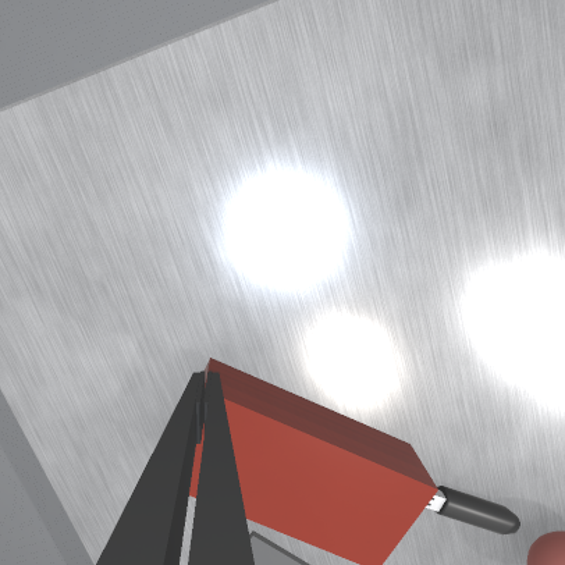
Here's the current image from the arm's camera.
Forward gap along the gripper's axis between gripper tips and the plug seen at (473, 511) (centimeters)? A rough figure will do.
Approx. 2 cm.
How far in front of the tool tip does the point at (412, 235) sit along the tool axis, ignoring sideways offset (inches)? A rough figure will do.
About 1 in along the axis.
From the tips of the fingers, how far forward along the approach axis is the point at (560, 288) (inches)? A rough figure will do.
1 in along the approach axis.
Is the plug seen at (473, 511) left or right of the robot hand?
Right, that's it.
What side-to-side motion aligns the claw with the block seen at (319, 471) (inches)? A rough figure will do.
My estimate is 2 in to the right.
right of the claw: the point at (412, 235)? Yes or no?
yes
